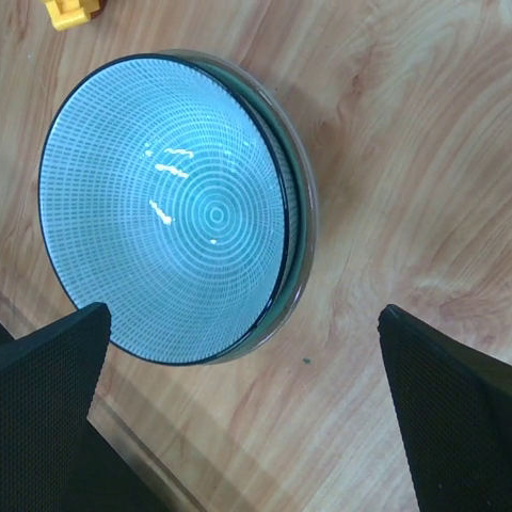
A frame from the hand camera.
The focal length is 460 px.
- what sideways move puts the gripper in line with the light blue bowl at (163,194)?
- Around 38 millimeters to the left.
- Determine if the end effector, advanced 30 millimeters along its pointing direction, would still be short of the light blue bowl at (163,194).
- yes
